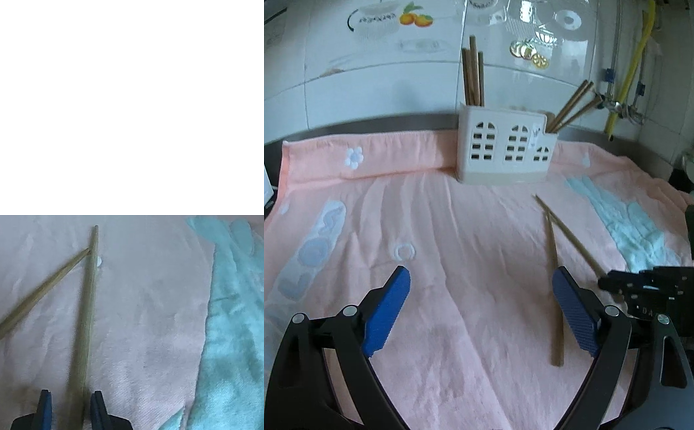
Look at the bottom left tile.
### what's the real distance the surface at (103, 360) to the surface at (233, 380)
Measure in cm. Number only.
8.3

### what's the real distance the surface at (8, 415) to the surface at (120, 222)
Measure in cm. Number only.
23.2

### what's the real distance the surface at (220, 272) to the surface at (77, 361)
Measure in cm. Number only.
15.7

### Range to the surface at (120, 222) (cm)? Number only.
26.7

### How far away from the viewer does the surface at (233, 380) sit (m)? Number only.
0.143

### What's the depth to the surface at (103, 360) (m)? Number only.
0.146

